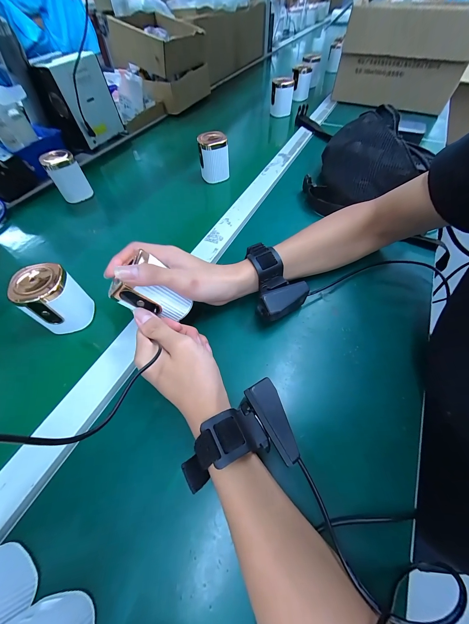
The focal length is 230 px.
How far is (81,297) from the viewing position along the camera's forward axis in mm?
303

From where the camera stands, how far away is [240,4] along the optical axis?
884 millimetres

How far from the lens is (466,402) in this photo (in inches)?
8.81

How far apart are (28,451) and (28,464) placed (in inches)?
0.48

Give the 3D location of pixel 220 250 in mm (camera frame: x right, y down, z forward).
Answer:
(-23, -99, 370)

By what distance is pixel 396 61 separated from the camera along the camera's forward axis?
627mm

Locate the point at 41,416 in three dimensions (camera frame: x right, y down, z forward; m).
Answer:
(-0.514, 0.280, 0.619)

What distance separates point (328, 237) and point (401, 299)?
0.13m

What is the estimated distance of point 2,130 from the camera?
1.439 ft

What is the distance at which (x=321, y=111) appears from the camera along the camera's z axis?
68.5 centimetres

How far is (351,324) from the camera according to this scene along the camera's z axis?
0.966ft

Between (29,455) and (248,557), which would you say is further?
(29,455)

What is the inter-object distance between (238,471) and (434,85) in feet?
3.21

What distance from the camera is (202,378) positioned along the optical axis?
0.666 ft

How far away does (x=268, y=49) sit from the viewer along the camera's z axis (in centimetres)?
111.7

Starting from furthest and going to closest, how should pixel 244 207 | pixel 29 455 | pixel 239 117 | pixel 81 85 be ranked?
1. pixel 239 117
2. pixel 81 85
3. pixel 244 207
4. pixel 29 455

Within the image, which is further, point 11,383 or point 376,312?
point 11,383

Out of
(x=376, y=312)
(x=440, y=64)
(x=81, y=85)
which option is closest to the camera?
(x=376, y=312)

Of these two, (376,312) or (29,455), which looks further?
(376,312)

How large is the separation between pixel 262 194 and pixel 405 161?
0.761 ft

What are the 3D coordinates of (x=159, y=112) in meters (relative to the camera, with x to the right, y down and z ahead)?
(-0.222, -0.594, 0.690)

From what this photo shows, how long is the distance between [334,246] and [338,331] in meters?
0.11

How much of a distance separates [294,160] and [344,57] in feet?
1.36
